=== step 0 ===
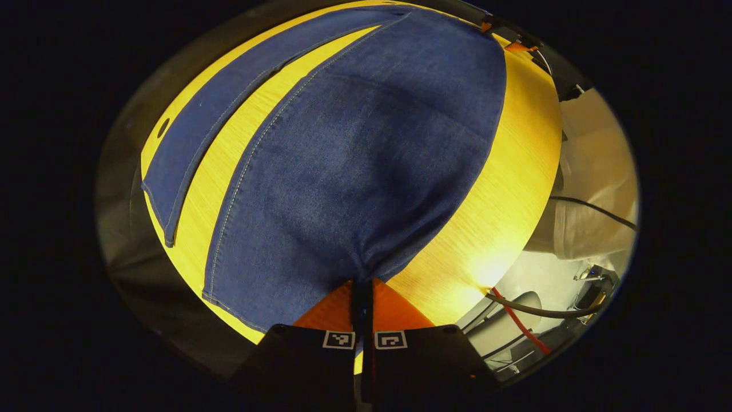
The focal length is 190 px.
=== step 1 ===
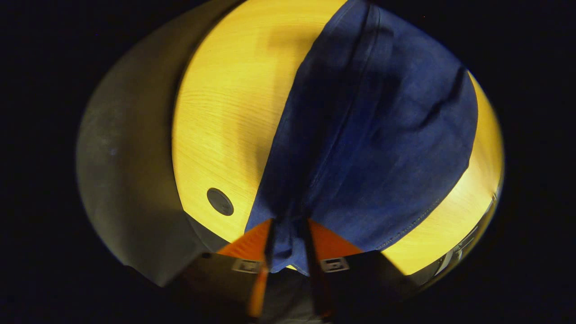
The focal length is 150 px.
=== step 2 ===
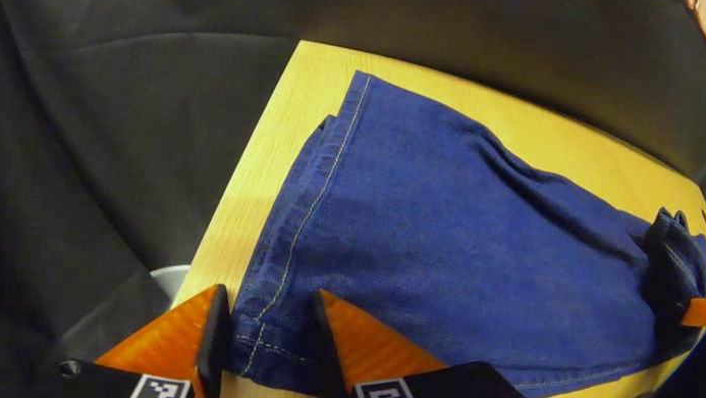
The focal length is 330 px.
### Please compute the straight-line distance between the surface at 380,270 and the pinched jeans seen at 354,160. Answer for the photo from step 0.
The distance separating the surface at 380,270 and the pinched jeans seen at 354,160 is roughly 9.2 cm.

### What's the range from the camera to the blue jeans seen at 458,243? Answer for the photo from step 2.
The blue jeans seen at 458,243 sits 18.8 cm from the camera.

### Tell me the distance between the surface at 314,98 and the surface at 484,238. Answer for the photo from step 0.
Straight-line distance, the surface at 314,98 to the surface at 484,238: 19.7 cm.

